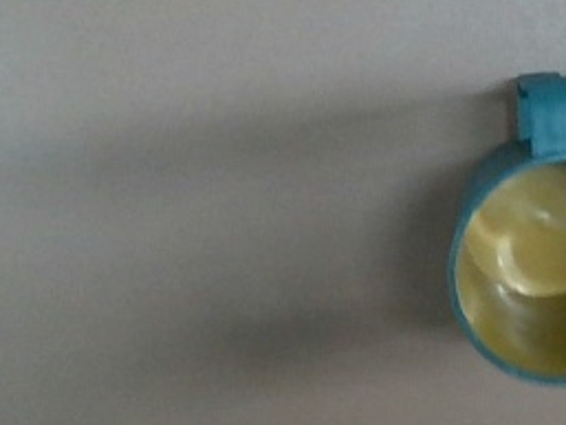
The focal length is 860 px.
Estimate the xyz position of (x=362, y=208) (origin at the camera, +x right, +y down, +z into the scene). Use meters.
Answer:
(0.037, -0.002, 0.389)

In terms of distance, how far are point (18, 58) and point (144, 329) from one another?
13.6 cm

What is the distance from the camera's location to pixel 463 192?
1.237 feet

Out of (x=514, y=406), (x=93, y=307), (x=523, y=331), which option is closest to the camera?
(x=523, y=331)

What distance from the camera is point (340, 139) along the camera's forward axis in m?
0.39

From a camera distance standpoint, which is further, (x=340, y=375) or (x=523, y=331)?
(x=340, y=375)

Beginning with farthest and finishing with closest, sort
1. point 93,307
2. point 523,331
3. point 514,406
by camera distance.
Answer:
point 93,307 → point 514,406 → point 523,331

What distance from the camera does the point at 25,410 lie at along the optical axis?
17.60 inches

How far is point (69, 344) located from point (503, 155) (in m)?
0.23

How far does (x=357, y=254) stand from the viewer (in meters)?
0.39

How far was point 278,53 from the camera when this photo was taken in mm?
382

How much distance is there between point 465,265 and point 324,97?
0.318ft

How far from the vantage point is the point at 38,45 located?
1.329 ft

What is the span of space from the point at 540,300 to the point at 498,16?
5.02 inches

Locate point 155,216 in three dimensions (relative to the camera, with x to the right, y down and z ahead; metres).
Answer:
(-0.057, 0.002, 0.411)

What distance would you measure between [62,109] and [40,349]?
118mm

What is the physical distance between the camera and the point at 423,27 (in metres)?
0.37

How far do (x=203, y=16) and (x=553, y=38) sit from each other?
0.15 m

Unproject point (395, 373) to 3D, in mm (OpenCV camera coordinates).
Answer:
(54, 76, 403)

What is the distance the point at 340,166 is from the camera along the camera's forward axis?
387mm

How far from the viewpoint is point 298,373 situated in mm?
413
